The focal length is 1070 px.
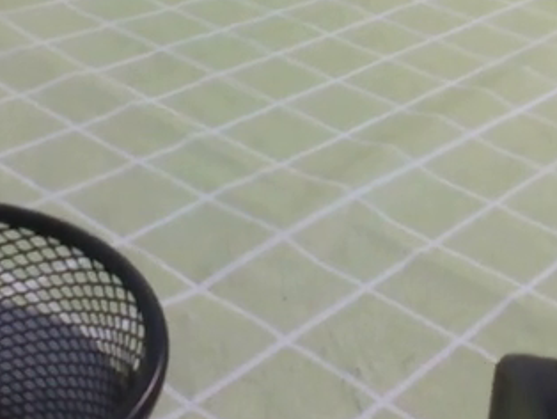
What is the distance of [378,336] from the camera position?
1.224 feet

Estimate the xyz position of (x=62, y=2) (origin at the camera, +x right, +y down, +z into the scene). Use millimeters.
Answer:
(-121, -116, 595)

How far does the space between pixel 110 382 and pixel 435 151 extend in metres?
0.296

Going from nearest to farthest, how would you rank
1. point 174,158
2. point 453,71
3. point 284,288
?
point 284,288
point 174,158
point 453,71

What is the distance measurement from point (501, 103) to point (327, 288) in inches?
7.91

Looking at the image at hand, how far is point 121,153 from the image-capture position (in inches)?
18.01

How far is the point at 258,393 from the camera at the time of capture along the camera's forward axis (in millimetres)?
339

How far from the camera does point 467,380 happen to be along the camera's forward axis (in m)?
0.359

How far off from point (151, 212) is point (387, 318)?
0.339ft

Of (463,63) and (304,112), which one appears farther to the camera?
(463,63)

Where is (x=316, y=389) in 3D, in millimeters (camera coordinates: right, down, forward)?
(12, 58, 345)

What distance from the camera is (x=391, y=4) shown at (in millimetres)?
658

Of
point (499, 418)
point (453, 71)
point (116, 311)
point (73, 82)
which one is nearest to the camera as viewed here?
point (499, 418)

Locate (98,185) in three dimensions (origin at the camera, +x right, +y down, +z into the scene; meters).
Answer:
(-0.073, -0.010, 0.433)

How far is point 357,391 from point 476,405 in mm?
38

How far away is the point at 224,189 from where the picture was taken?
1.456ft

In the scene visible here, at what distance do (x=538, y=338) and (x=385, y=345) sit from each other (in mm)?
56

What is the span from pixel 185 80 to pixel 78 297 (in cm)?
30.8

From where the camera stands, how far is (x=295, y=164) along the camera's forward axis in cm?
47.0

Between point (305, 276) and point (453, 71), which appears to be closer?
point (305, 276)

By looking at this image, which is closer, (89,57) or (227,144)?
(227,144)

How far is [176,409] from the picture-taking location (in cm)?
32.7

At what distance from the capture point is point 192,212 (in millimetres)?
425
